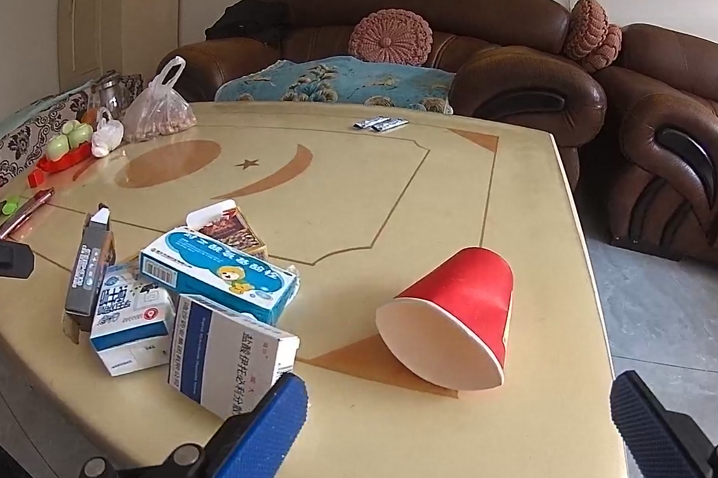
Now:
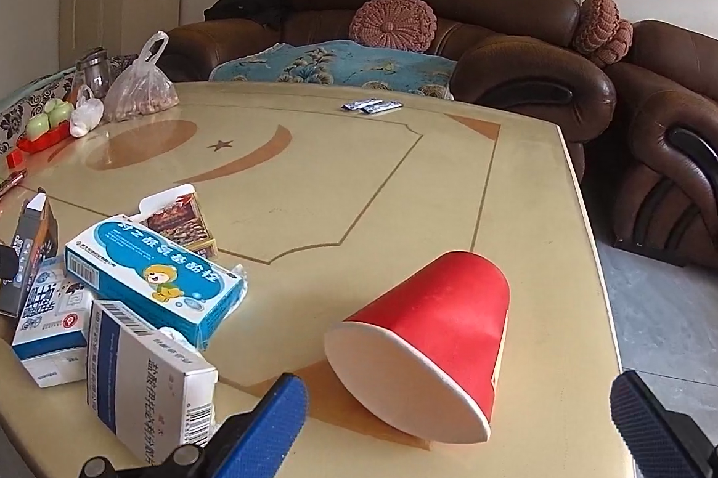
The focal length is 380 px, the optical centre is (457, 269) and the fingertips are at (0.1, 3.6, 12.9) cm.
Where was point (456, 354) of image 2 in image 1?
[476, 319]
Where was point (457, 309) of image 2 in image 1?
[475, 289]
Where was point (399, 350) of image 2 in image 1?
[438, 316]
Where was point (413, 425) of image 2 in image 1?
[445, 378]
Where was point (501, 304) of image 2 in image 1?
[507, 286]
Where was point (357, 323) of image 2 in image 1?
[404, 298]
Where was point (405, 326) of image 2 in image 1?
[440, 299]
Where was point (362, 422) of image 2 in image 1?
[404, 379]
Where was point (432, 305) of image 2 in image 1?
[458, 284]
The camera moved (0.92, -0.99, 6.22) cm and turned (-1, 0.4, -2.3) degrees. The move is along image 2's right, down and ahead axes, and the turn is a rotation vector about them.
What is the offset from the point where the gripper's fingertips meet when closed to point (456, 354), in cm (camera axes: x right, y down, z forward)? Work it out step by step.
Same point in image 1: (476, 319)
Lens distortion: small
Corrected for the turn = (476, 319) rotated by (1, -0.4, 2.3) degrees = (471, 313)
Shift in y = 313 - 354 = -41 px
Pixels from centre = 313 - 269 = 44 px
Depth = (focal length · move down - pixels from centre · move ahead) / shift = (380 · (-0.99) - 44 · 6.22) / (-41) = (-376.2 - 273.68) / (-41) = -649.88 / (-41) = 15.9 cm
Right of the camera = (x - centre x) · depth / focal length = (456 - 457) · 15.9 / 380 = 0.0 cm
Down from the camera = (y - centre y) · depth / focal length = (354 - 269) · 15.9 / 380 = 3.6 cm
Offset = (right, down, depth) - fingertips = (0.0, 3.6, 15.9) - (0.1, 3.6, 12.9) = (-0.1, 0.0, 3.0) cm
Between the fingers? no
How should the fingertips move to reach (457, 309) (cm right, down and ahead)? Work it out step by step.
Same point in image 1: (475, 289)
Lens distortion: small
Corrected for the turn = (475, 289) rotated by (1, -0.4, 2.3) degrees = (472, 283)
Shift in y = 283 - 309 = -26 px
Pixels from centre = 283 - 269 = 14 px
Depth = (focal length · move down - pixels from centre · move ahead) / shift = (380 · (-0.99) - 14 · 6.22) / (-26) = (-376.2 - 87.08) / (-26) = -463.28 / (-26) = 17.8 cm
Right of the camera = (x - centre x) · depth / focal length = (457 - 457) · 17.8 / 380 = 0.0 cm
Down from the camera = (y - centre y) · depth / focal length = (309 - 269) · 17.8 / 380 = 1.9 cm
Offset = (right, down, depth) - fingertips = (0.0, 1.9, 17.8) - (0.1, 3.6, 12.9) = (-0.1, -1.7, 4.9) cm
Between the fingers? no
